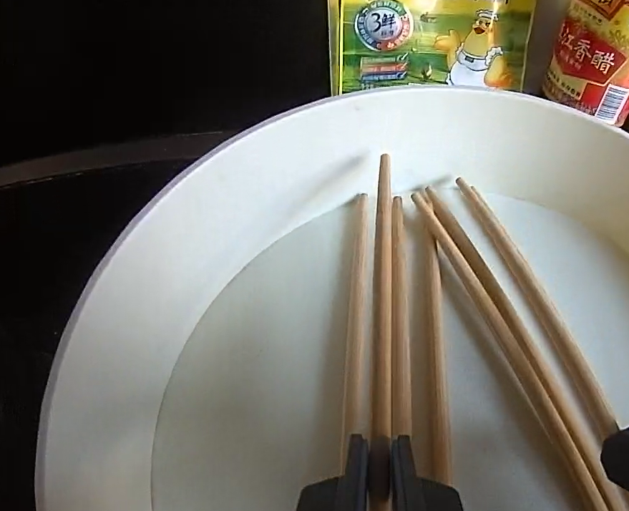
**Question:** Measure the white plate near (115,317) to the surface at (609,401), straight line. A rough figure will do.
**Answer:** about 19 centimetres

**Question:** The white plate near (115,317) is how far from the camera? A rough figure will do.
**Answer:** about 14 centimetres

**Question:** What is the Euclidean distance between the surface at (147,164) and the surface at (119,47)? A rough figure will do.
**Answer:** about 9 centimetres

